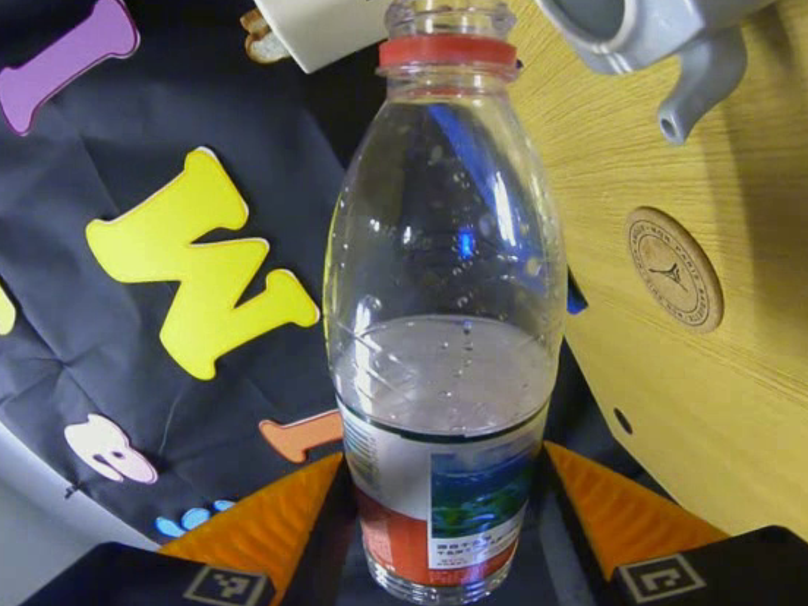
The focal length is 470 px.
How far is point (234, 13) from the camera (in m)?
0.586
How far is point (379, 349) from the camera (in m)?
0.100
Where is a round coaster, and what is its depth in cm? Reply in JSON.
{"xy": [666, 255], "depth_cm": 27.3}
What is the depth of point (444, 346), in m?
0.098
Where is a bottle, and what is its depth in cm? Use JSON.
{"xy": [445, 255], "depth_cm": 9.5}
